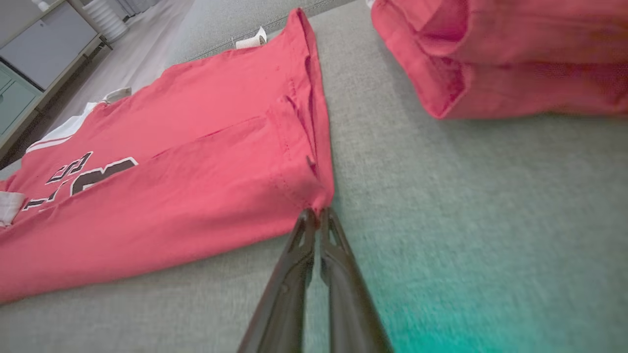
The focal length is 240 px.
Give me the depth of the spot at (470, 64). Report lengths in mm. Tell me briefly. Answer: Approximately 92 mm.
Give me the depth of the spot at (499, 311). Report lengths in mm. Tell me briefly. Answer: Approximately 83 mm.
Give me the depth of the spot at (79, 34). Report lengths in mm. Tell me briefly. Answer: Approximately 1990 mm.
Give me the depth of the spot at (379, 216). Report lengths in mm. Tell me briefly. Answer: Approximately 112 mm.
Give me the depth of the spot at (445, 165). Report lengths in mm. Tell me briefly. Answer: Approximately 114 mm.
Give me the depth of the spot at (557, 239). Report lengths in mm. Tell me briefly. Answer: Approximately 88 mm.
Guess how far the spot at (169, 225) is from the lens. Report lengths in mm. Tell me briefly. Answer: About 131 mm from the camera.
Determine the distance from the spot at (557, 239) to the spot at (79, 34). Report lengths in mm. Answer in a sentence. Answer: That's roughly 3212 mm.
